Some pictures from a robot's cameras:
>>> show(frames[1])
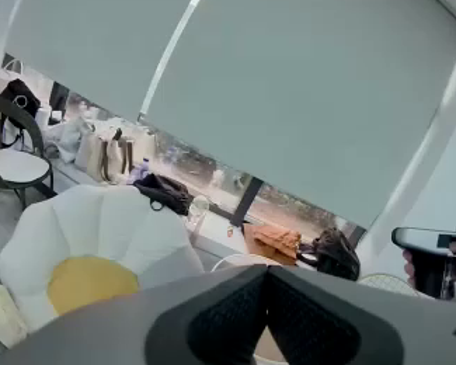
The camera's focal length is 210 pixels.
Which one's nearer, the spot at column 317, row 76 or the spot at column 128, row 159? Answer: The spot at column 317, row 76
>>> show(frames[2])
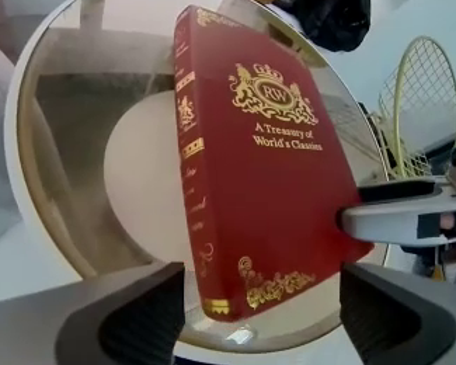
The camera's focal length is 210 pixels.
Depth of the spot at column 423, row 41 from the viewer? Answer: 388 mm
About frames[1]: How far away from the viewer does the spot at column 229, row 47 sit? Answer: 1109 mm
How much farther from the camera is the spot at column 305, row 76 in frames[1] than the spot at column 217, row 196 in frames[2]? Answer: 967 mm
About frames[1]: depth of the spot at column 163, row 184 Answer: 1214 mm
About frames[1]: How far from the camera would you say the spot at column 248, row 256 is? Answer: 1164 mm
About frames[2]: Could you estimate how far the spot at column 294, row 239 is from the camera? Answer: 139 mm
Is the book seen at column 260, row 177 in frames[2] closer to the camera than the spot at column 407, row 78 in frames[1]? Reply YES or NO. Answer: YES
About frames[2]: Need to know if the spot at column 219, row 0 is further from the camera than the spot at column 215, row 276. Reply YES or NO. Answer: YES
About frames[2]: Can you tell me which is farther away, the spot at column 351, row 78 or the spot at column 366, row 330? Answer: The spot at column 351, row 78
